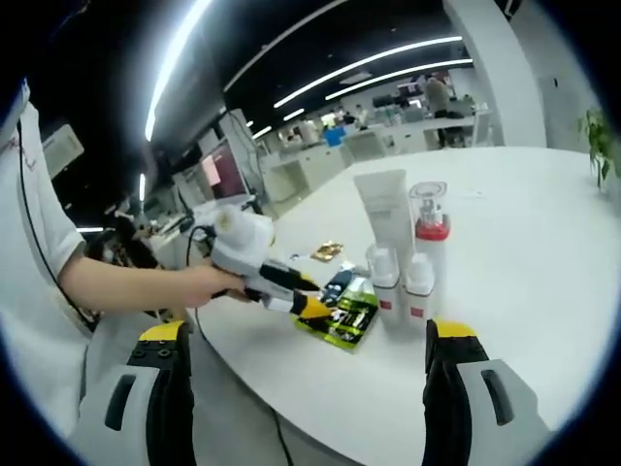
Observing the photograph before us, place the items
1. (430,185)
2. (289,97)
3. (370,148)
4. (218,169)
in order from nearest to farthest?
(430,185) < (218,169) < (370,148) < (289,97)

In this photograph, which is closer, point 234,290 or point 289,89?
point 234,290

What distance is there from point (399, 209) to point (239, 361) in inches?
12.83

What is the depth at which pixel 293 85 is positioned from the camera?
3.948m

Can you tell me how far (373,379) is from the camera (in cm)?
18.7

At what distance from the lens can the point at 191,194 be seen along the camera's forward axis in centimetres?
455.8

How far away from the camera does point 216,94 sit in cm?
46.7

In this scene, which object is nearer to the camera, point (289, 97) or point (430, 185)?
point (430, 185)

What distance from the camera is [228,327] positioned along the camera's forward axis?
1.200ft

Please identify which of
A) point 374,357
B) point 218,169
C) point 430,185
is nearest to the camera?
point 430,185

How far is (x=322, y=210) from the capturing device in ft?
2.363

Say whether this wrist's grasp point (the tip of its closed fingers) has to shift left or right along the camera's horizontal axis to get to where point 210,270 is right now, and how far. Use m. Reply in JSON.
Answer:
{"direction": "left", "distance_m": 0.134}

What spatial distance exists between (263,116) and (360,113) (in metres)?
2.464

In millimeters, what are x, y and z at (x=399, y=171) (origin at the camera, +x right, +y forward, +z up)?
(94, 188, 64)

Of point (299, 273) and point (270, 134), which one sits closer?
point (299, 273)

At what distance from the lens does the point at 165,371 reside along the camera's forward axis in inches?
2.05

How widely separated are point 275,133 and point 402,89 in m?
3.368

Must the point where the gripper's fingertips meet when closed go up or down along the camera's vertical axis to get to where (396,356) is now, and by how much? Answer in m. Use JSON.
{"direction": "down", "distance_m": 0.093}

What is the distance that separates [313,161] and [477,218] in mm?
2713

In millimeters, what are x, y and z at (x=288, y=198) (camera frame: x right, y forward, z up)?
(-332, 3662, 638)

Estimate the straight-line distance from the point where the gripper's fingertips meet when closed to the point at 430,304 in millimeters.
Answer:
129

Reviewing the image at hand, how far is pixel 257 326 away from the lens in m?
0.342

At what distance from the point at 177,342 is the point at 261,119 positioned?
555.4 centimetres

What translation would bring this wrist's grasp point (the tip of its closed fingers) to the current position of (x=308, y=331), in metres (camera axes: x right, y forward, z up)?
(-0.010, 0.166, -0.095)

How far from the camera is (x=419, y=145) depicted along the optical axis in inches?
75.12

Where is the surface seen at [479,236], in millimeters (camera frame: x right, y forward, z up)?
(327, 289, -5)

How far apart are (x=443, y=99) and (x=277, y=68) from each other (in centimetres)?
323.1
